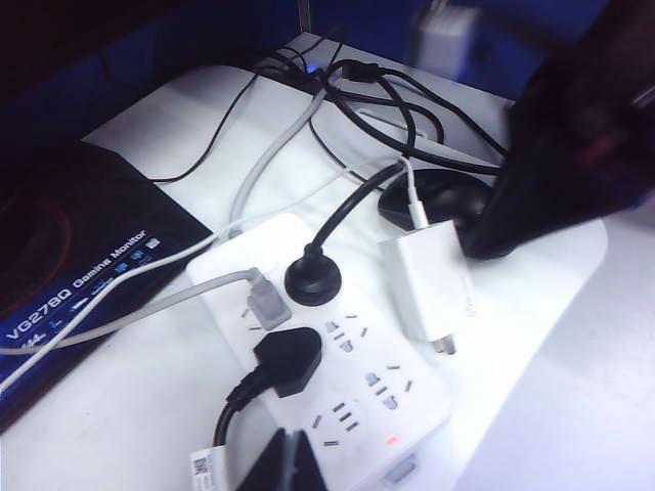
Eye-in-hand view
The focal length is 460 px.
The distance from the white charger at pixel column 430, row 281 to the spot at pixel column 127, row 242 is 23.7 cm.
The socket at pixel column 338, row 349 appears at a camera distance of 28.4 cm.
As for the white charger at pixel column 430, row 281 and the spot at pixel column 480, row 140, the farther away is the spot at pixel column 480, row 140.
